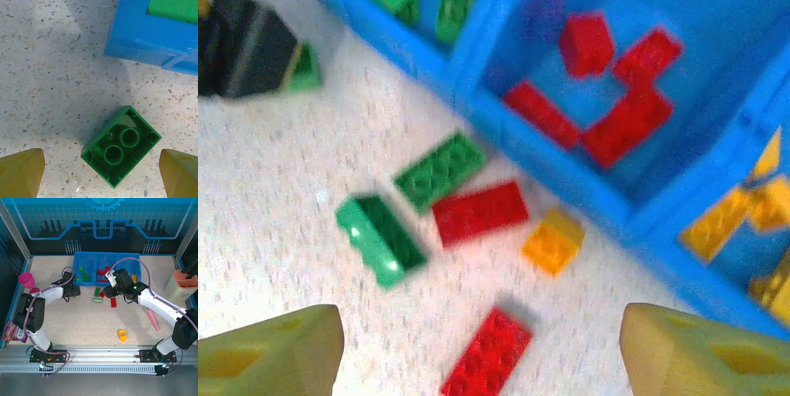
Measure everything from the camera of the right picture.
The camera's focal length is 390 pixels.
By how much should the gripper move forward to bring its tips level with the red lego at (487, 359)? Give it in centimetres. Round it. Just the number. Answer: 10
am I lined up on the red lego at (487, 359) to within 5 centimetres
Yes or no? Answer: No.
